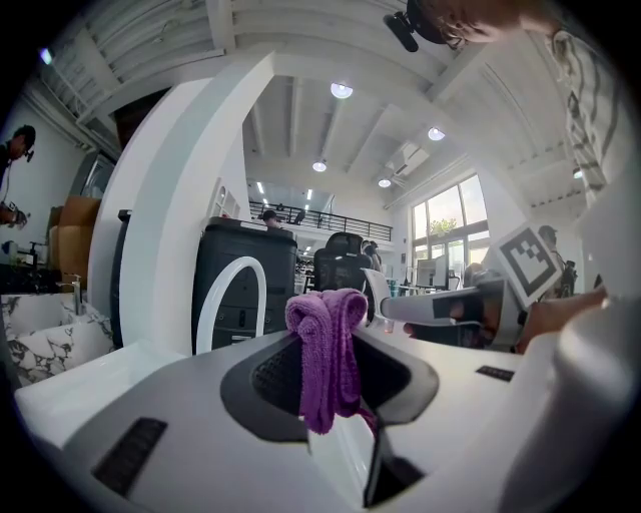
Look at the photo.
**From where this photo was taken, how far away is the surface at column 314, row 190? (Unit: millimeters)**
5979

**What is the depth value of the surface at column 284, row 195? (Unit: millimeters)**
5989

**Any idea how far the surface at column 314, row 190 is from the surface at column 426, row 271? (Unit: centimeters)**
523.2

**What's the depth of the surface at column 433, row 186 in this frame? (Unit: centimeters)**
463.4

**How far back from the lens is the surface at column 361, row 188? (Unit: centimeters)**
638.3

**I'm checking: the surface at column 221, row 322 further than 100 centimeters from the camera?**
no

